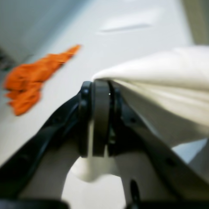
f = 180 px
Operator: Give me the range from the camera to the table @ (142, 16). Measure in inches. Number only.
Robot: 23.1
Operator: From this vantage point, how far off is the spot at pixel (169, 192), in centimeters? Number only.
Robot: 5.4
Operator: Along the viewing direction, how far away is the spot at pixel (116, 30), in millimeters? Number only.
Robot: 632
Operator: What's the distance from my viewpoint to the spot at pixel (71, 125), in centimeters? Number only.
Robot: 8.6
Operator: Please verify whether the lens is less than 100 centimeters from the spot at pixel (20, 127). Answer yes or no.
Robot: yes
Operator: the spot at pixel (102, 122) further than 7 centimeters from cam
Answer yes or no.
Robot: yes
